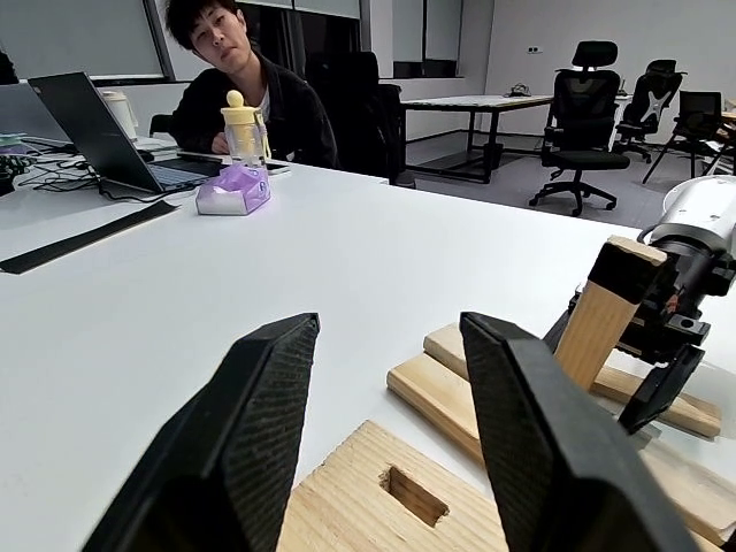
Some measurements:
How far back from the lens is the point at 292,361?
It's roughly 8.0 centimeters from the lens.
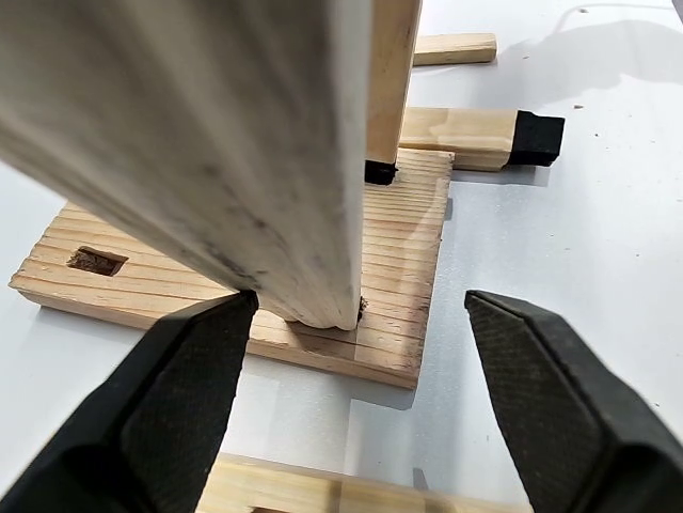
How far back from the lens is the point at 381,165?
It's roughly 18.2 centimeters from the lens.
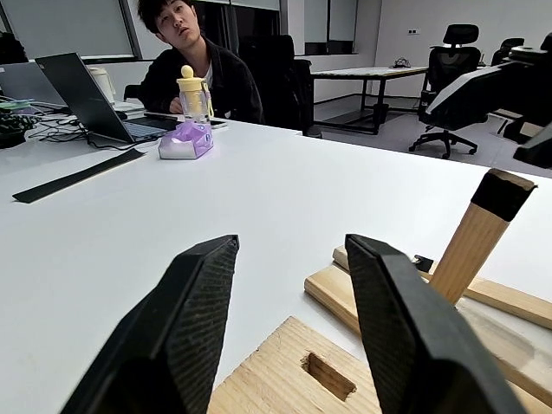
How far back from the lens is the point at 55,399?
It's roughly 18.4 centimeters from the lens.
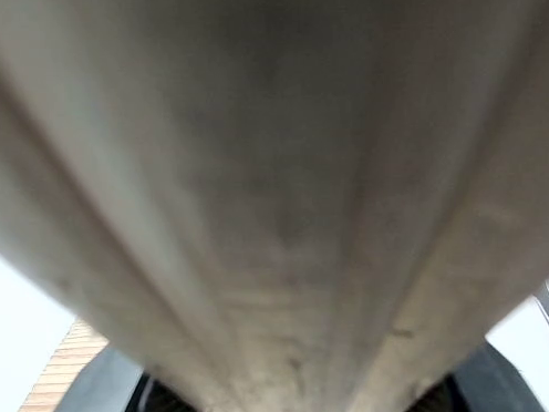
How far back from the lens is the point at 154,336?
It's roughly 5.0 centimeters from the lens.
